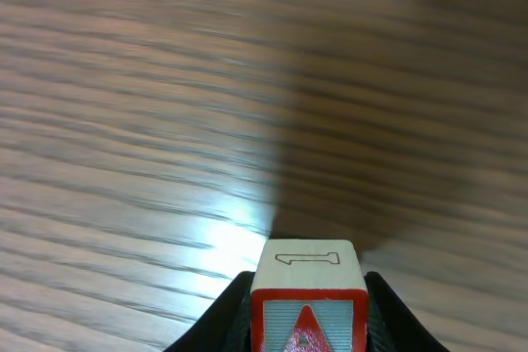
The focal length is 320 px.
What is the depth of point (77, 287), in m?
0.118
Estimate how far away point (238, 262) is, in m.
0.112
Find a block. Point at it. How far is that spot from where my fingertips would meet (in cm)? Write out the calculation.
Where the fingertips would meet: at (302, 288), depth: about 9.5 cm
Block: at (309, 288), depth: about 7.8 cm
Ahead = object depth - fingertip depth = 7.8 - 9.5 = -1.7 cm
Right of the fingertips: about 0.2 cm
Down from the fingertips: about -0.6 cm
Distance = sqrt(ahead^2 + right^2 + down^2) = sqrt((-1.7)^2 + 0.2^2 + (-0.6)^2) = 1.8 cm
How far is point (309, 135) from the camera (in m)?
0.100
